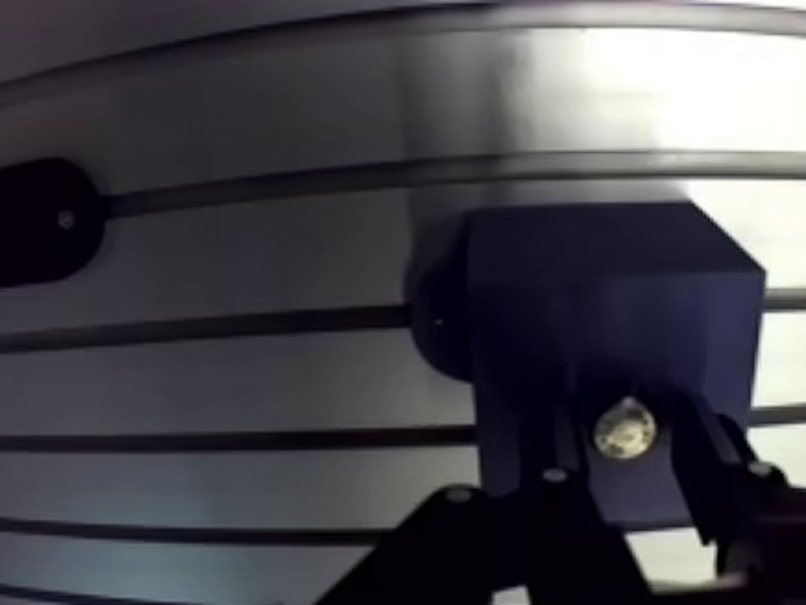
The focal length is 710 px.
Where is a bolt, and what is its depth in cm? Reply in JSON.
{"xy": [625, 428], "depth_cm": 17.6}
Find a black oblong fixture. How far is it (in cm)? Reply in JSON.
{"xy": [4, 222], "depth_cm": 21.1}
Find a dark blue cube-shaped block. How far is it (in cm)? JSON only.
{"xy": [616, 289], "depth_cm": 16.9}
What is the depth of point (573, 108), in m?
0.214
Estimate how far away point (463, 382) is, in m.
0.247
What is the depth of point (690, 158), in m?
0.227
